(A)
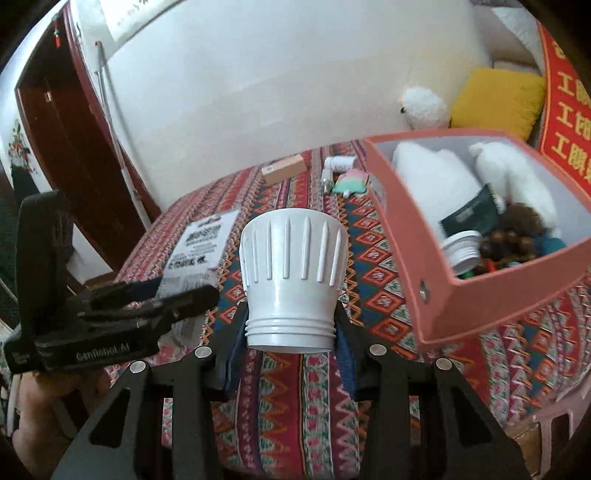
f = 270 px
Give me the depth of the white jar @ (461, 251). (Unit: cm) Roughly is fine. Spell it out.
Twenty-one centimetres
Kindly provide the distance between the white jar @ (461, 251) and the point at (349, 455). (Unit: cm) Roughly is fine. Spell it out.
Twenty-five centimetres
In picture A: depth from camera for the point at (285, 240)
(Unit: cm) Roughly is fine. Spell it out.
Nine centimetres
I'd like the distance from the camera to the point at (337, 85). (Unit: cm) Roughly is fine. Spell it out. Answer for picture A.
Sixty-seven centimetres
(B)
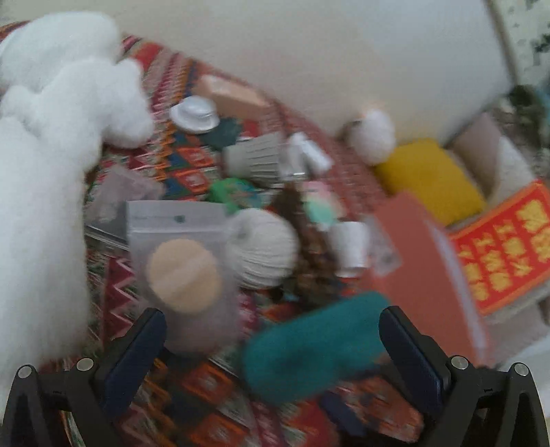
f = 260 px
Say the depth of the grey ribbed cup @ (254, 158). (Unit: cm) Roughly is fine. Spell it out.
Twenty-six centimetres
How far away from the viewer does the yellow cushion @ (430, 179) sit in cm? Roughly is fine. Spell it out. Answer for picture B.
Seventy-two centimetres
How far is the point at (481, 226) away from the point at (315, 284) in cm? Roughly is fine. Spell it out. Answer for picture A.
Twenty-five centimetres
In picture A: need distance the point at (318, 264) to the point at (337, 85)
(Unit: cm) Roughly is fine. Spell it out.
Eighty-five centimetres
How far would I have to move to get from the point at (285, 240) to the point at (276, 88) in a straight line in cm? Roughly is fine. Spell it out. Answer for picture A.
Eighty-seven centimetres
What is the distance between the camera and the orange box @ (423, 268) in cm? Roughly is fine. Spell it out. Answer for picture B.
Twenty-eight centimetres
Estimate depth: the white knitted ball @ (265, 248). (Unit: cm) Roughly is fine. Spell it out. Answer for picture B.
Nineteen centimetres
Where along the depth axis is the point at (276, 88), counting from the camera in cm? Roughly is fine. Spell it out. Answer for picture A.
Seventy-one centimetres
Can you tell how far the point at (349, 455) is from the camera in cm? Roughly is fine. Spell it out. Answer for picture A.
Eighteen centimetres
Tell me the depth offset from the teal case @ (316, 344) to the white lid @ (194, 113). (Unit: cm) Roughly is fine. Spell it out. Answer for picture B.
Ten centimetres
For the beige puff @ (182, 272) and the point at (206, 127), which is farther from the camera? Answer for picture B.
The point at (206, 127)
